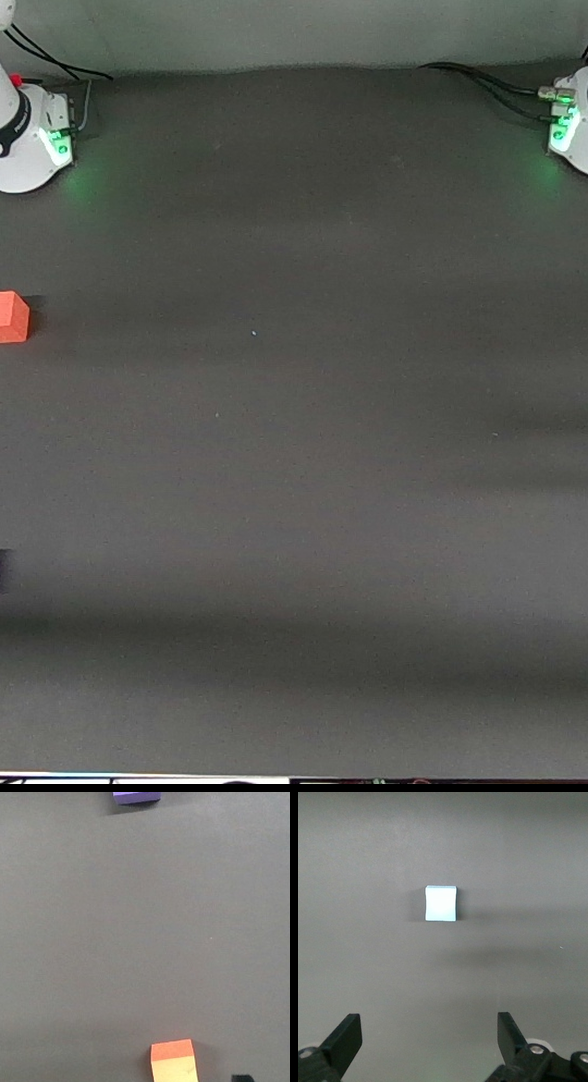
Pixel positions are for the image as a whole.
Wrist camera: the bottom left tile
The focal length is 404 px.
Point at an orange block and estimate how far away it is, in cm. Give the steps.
Position in the image: (175, 1071)
Edge pixels: (152, 1074), (196, 1067)
Apparent size = √((196 − 152)² + (1074 − 1067)²) = 45 px
True size ≈ 6.4 cm
Depth = focal length × true size / apparent size = 404 × 6.4 / 45 = 57.5 cm
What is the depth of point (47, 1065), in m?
0.638
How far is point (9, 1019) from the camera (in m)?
0.628
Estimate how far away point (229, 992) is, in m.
0.601
